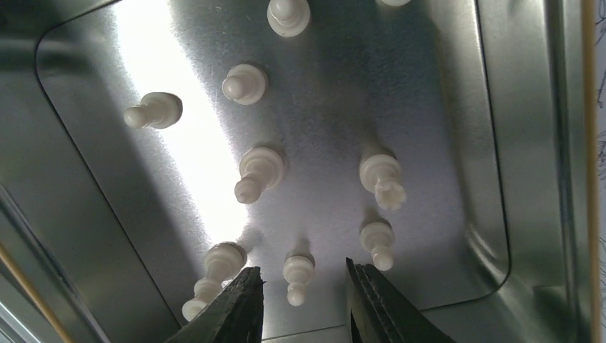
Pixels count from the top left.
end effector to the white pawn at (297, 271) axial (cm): 4
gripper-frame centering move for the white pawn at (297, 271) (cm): left: 1 / down: 4
